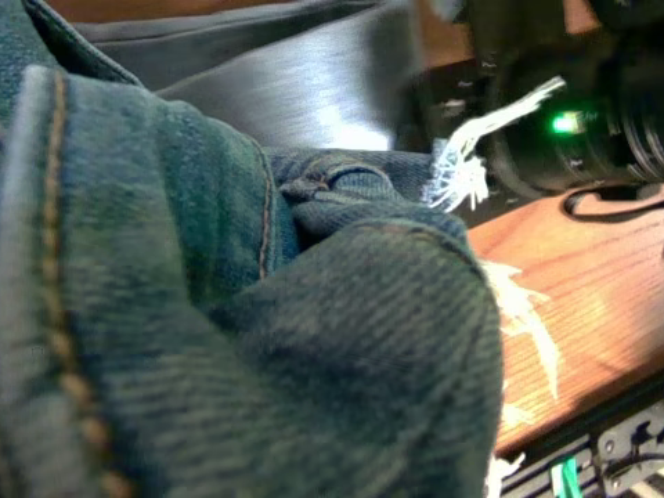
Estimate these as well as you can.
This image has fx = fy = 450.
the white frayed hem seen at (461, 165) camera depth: 178 mm
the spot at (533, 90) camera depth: 151 mm
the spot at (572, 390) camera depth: 371 mm
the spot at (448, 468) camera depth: 61 mm
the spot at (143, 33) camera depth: 229 mm
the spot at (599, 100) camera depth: 131 mm
